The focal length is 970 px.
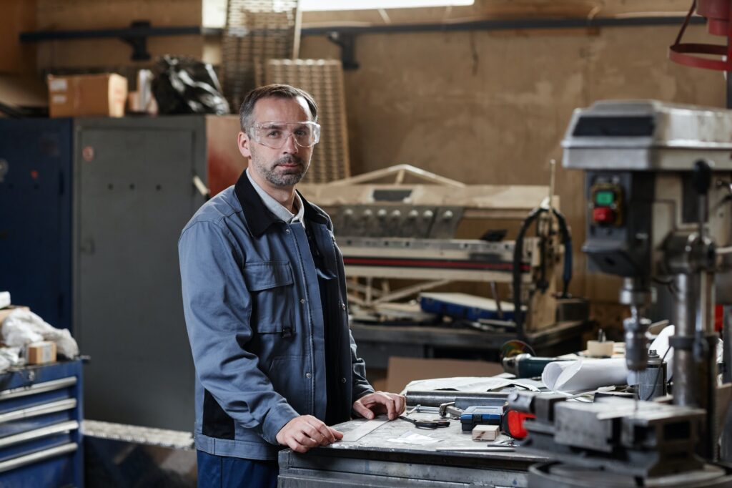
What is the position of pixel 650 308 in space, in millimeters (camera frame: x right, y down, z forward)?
(1309, 294, 4434)

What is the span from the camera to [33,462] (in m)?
3.54

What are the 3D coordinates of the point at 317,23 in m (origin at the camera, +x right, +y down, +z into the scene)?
(-0.30, -1.34, 5.86)

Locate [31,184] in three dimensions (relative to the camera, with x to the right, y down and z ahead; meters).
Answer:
(-1.86, -0.33, 5.36)

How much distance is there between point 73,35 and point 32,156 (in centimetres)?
120

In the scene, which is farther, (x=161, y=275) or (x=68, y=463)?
(x=161, y=275)

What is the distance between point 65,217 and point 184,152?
33.8 inches

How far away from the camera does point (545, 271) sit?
434 cm

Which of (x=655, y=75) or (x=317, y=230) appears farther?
(x=655, y=75)

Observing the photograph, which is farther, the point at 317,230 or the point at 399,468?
the point at 317,230

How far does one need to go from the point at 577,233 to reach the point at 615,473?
412cm

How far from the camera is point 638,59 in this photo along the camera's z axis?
17.3ft

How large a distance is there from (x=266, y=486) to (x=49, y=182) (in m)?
3.70

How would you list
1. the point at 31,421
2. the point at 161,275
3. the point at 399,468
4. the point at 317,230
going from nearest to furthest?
the point at 399,468
the point at 317,230
the point at 31,421
the point at 161,275

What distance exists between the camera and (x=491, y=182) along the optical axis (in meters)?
5.54

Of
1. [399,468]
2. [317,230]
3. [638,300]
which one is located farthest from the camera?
[317,230]

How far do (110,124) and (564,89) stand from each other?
8.16ft

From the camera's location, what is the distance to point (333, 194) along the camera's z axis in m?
4.89

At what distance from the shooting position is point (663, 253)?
1.43 m

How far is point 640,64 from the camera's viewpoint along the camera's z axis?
5270 mm

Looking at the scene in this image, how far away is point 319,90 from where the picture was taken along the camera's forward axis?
5.37 meters

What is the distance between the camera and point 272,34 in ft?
18.2

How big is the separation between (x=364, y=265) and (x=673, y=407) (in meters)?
3.15
